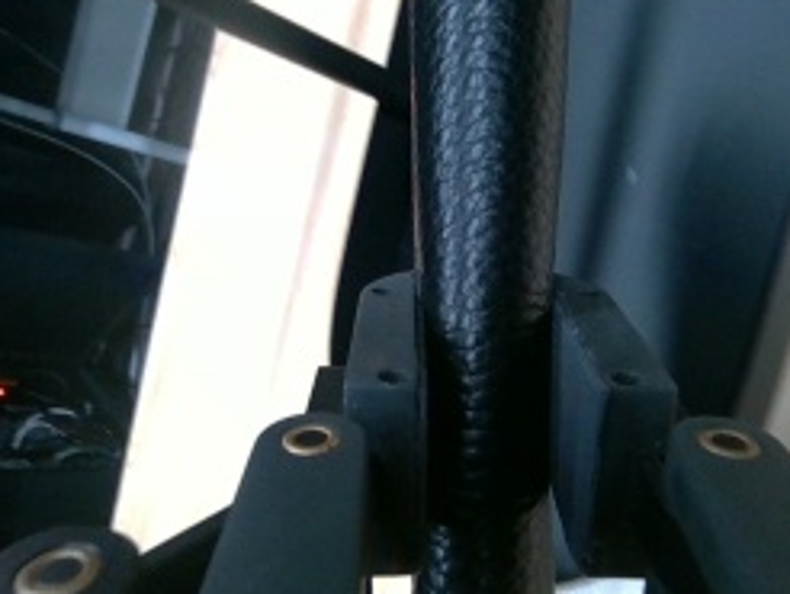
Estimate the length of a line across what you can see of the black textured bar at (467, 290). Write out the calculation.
Physical span ≈ 1.8 cm
Endpoints: (422, 290), (550, 290)
Span in the image = 550 - 422 = 128 px
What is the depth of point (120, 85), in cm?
152.2
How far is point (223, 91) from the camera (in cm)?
41.8
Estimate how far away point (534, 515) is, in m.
0.095
